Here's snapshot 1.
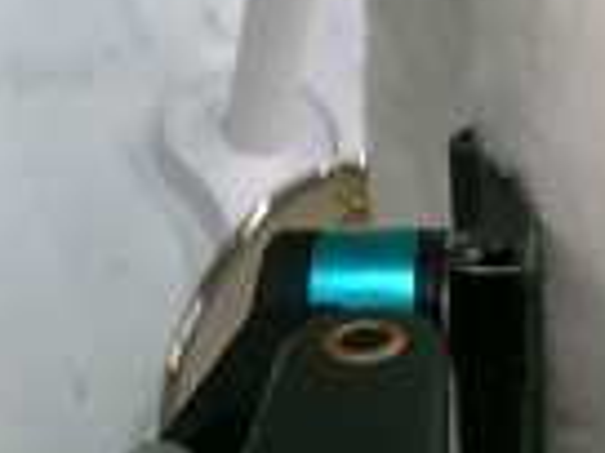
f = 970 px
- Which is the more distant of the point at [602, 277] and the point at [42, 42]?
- Out of the point at [602, 277] and the point at [42, 42], the one further from the camera is the point at [42, 42].
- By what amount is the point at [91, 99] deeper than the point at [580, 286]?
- Relative to the camera, the point at [91, 99] is deeper than the point at [580, 286] by 25.9 centimetres.
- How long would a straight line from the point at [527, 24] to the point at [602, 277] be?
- The point at [527, 24] and the point at [602, 277] are 2.7 centimetres apart.
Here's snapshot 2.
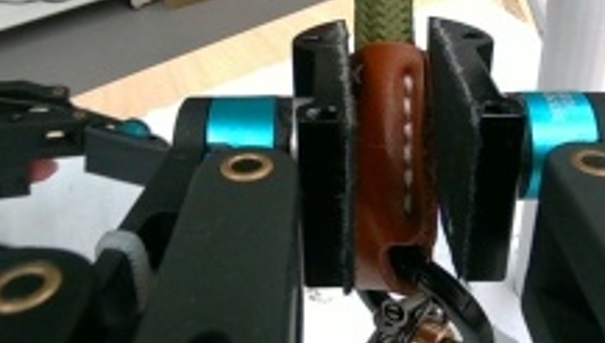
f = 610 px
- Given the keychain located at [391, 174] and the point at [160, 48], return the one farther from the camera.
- Between the keychain located at [391, 174] and the point at [160, 48], the one lying at greater depth is the point at [160, 48].
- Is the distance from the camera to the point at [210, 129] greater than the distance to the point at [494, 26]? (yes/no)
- no
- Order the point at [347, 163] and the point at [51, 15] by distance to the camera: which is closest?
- Of the point at [347, 163] and the point at [51, 15], nearest the camera position is the point at [347, 163].
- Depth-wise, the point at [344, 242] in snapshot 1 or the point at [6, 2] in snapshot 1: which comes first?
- Of the point at [344, 242] in snapshot 1 and the point at [6, 2] in snapshot 1, the camera is closer to the point at [344, 242] in snapshot 1.
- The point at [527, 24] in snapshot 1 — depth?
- The camera is separated from the point at [527, 24] in snapshot 1 by 9.5 centimetres.
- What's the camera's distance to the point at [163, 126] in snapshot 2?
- Along the camera's viewing axis, the point at [163, 126] in snapshot 2 is 41.3 centimetres out.
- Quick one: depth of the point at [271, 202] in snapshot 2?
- The point at [271, 202] in snapshot 2 has a depth from the camera of 6.9 centimetres.
